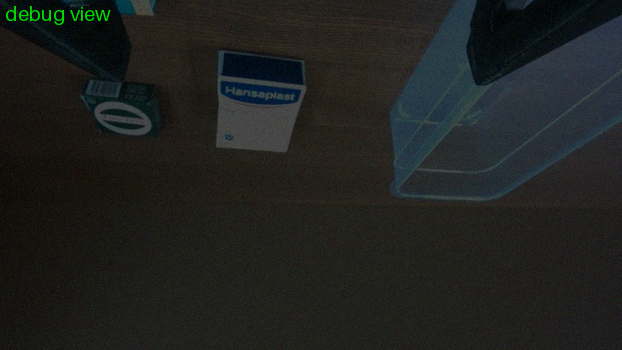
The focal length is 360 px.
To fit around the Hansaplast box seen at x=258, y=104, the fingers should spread 7.8 cm.
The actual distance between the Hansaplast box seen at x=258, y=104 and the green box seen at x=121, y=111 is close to 14.3 cm.
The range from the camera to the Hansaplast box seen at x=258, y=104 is 33.1 cm.
